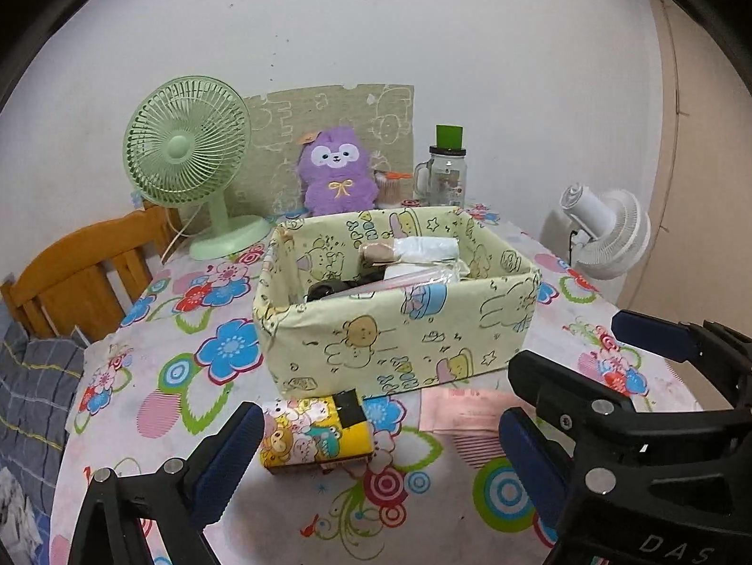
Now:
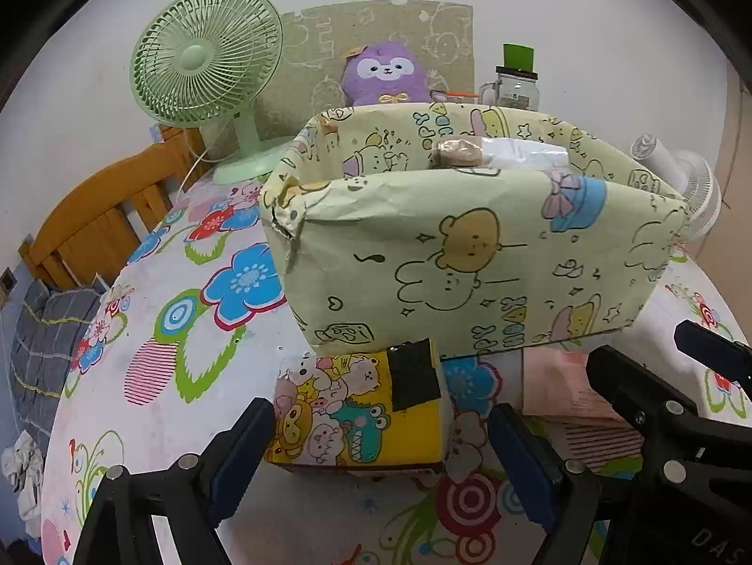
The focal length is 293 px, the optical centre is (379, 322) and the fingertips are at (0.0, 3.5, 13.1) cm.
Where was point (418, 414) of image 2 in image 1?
[357, 429]
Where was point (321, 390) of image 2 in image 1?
[292, 420]
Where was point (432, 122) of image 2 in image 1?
[361, 227]
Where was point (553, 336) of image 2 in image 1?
[441, 379]
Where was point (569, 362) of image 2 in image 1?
[455, 395]
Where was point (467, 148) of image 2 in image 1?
[383, 249]
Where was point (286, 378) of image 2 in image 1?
[267, 413]
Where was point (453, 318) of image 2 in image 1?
[363, 372]
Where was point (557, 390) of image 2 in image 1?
[445, 415]
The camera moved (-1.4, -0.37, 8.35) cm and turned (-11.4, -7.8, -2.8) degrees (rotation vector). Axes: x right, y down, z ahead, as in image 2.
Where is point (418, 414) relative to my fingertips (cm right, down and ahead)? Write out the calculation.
In image 1: (357, 429)
Lens distortion: too large to triangulate
Depth by eye: about 10.1 cm
Right of the camera = (x - centre x) * depth / focal length = (418 - 379) * 10.1 / 293 = 1.3 cm
Down from the camera = (y - centre y) * depth / focal length = (414 - 322) * 10.1 / 293 = 3.2 cm
From the fingertips = (right, down, depth) - fingertips = (1.3, 3.2, 10.1) - (0.0, 3.5, 13.1) = (1.3, -0.3, -3.0) cm
Between the fingers? maybe
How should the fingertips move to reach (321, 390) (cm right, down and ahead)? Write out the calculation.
In image 1: (292, 420)
Lens distortion: too large to triangulate
Depth by eye: about 11.4 cm
Right of the camera: about -2.4 cm
Down from the camera: about 2.8 cm
From the fingertips = (right, down, depth) - fingertips = (-2.4, 2.8, 11.4) - (0.0, 3.5, 13.1) = (-2.4, -0.7, -1.7) cm
Between the fingers? maybe
